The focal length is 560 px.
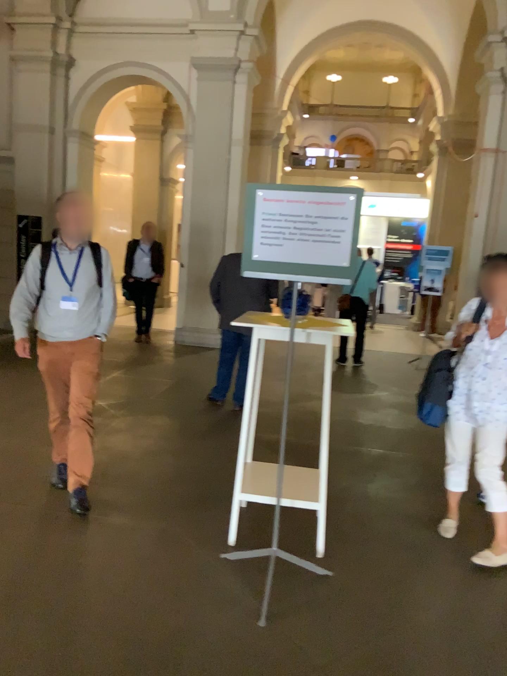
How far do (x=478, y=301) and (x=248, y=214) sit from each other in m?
1.50

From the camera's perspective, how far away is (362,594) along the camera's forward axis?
8.43 feet

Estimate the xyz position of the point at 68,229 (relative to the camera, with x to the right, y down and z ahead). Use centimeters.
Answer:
(-107, -61, 322)

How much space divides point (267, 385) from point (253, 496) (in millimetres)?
655

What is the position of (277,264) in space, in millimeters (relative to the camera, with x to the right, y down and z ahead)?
(98, -310, 2414)

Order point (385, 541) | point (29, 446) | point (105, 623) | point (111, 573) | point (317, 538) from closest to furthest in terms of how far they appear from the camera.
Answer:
point (105, 623), point (111, 573), point (317, 538), point (385, 541), point (29, 446)

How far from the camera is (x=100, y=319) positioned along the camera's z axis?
3383mm

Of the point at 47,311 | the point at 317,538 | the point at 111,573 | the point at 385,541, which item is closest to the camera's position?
the point at 111,573

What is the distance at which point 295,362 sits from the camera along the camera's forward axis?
8.22 feet

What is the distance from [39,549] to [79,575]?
1.06 feet

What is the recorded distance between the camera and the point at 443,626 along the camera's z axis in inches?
94.0

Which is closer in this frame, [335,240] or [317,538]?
[335,240]

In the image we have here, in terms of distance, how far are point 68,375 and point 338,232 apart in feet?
5.94

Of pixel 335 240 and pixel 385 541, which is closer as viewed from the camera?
pixel 335 240

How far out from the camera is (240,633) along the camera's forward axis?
224 centimetres

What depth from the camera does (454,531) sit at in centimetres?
312

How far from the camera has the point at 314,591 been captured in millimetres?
2557

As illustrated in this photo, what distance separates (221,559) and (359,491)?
4.21 ft

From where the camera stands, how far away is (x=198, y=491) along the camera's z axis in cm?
353

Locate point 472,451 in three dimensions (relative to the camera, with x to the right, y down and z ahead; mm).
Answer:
(1246, 660, 3197)

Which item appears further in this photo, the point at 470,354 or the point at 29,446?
the point at 29,446

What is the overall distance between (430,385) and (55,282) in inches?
86.6

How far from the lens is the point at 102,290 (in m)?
3.40
